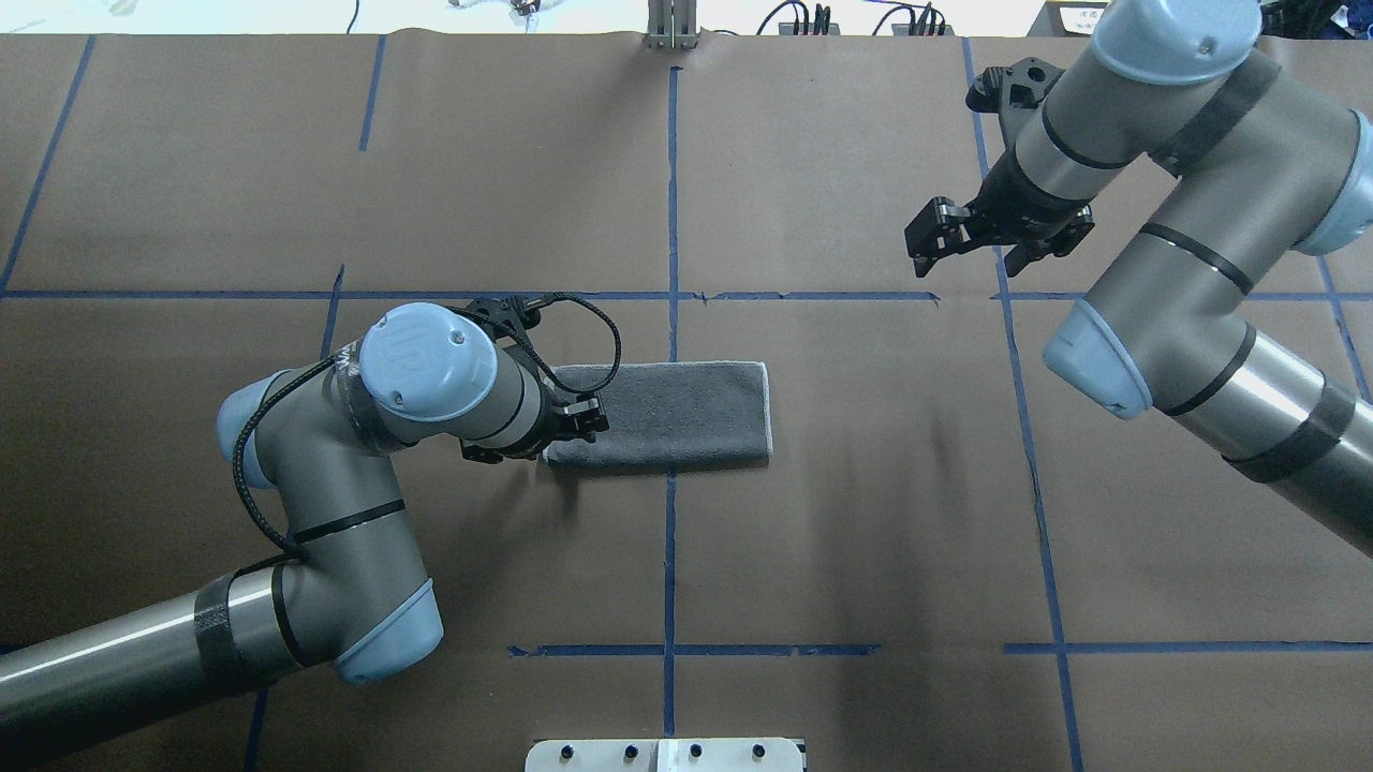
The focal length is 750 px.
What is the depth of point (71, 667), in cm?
46.4
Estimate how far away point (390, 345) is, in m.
0.48
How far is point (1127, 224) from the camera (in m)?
0.94
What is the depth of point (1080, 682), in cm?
74.7
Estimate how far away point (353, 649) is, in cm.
50.0
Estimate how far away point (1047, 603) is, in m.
0.78
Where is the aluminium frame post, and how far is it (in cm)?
(672, 24), 99.1 cm
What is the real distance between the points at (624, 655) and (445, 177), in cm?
62.2
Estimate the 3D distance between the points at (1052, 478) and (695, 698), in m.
0.45
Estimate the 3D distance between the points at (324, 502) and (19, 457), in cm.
58.3
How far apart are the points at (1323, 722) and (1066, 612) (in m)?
0.26
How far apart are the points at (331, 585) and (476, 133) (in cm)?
66.5
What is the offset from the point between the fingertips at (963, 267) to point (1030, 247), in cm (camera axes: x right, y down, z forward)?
3.3, -0.7, -6.9
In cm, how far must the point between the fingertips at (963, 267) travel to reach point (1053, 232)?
13.0
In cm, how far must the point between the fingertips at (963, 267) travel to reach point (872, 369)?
17.5
